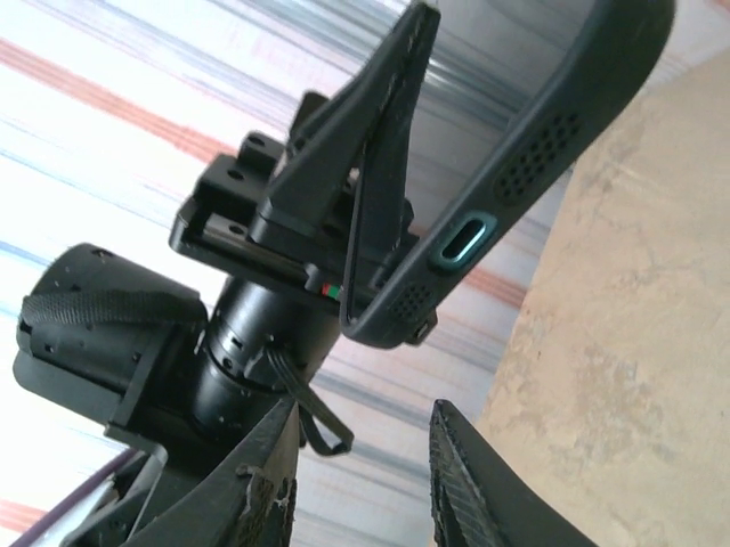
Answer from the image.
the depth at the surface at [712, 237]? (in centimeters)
37.8 cm
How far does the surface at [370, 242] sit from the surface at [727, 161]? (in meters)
0.414 m
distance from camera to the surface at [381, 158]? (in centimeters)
14.7 cm
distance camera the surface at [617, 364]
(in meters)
0.414 m
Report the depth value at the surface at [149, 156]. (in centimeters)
59.9 cm
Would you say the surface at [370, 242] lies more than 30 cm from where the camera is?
No
